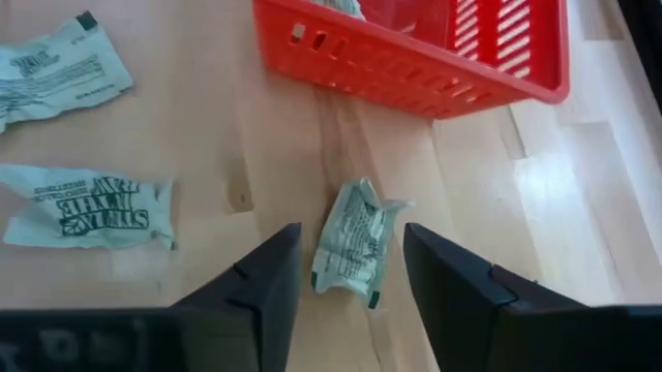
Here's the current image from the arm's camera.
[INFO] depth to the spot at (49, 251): 11 cm.
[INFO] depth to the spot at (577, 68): 21 cm.
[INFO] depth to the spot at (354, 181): 14 cm.
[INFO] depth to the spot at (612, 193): 19 cm.
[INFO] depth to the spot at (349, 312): 13 cm.
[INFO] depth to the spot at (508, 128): 18 cm.
